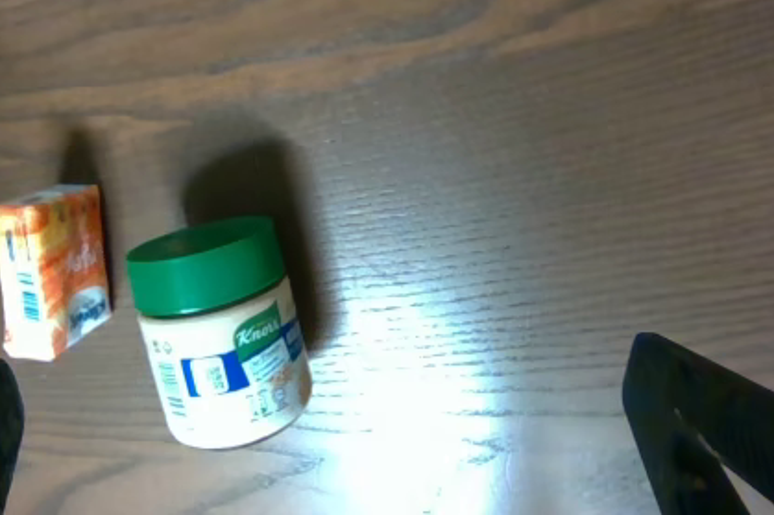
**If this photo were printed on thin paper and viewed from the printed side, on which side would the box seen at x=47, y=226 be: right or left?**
left

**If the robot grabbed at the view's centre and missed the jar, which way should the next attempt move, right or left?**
left

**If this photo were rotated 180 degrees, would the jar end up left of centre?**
no

